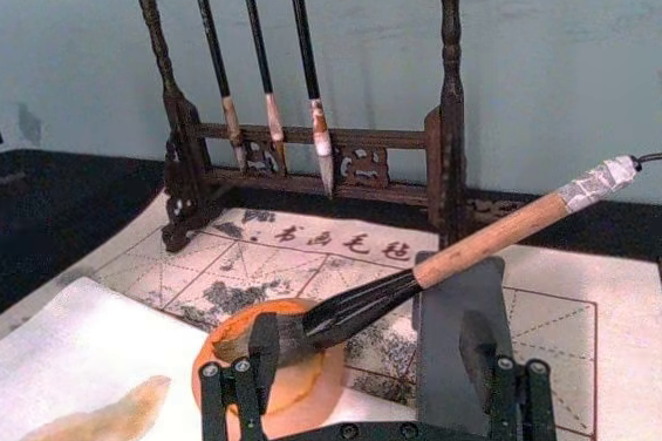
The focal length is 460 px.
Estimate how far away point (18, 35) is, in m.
0.677
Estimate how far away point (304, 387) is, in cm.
26.1
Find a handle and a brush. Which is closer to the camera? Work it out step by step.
Handle: at (611, 176), depth ≈ 20.6 cm
Brush: at (308, 332), depth ≈ 26.2 cm
Comparison: 20.6 < 26.2
Closer to the camera: handle
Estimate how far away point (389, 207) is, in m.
0.449
